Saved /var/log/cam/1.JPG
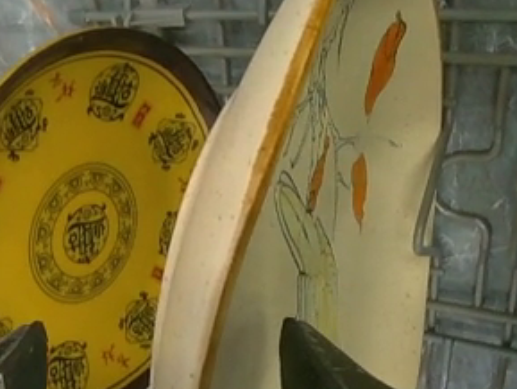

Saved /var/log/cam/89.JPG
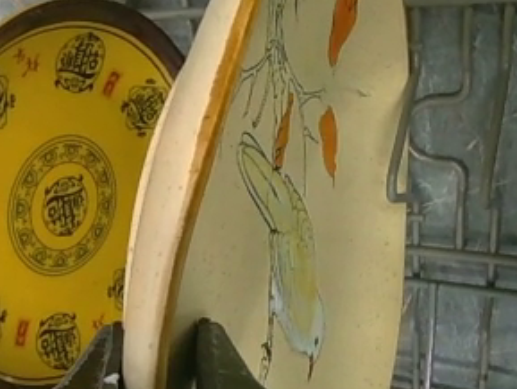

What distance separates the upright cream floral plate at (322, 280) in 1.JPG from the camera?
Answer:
Somewhere near 8.2 inches.
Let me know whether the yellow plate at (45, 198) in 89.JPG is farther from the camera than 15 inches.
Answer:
No
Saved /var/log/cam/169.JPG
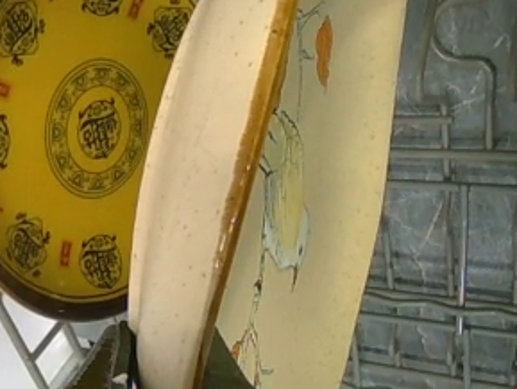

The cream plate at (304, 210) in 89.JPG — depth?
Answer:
Depth: 8.3 inches.
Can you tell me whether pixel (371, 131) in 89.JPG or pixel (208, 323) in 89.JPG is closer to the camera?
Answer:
Looks like pixel (208, 323) in 89.JPG.
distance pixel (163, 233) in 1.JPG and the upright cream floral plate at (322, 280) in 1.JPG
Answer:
Roughly 4.3 inches in a straight line.
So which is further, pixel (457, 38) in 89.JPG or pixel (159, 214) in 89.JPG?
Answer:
Looks like pixel (457, 38) in 89.JPG.
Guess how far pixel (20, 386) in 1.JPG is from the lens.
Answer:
Its depth is about 4.6 inches.
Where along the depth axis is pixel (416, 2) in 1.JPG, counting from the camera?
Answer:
Somewhere near 8.3 inches.
